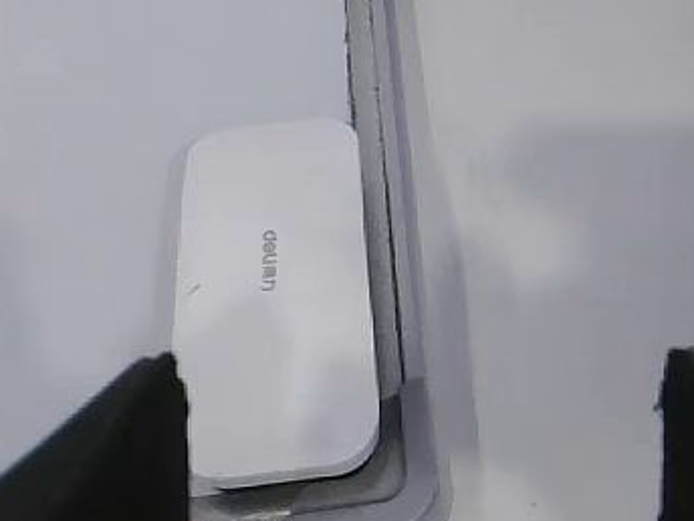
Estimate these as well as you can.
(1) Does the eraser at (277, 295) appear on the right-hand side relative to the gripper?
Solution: no
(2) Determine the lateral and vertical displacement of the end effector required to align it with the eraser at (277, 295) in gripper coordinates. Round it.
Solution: left 4 cm, then down 8 cm
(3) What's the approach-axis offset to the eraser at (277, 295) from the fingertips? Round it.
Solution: 17 cm
